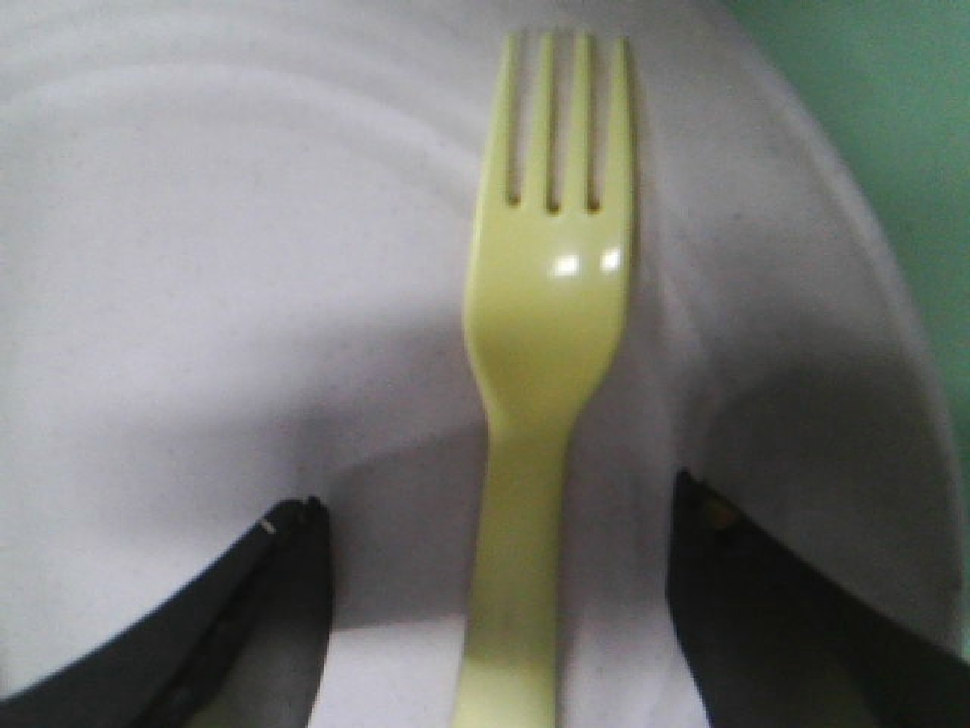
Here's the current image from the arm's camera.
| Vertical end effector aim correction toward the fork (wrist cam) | up |
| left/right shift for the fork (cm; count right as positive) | 0.7 |
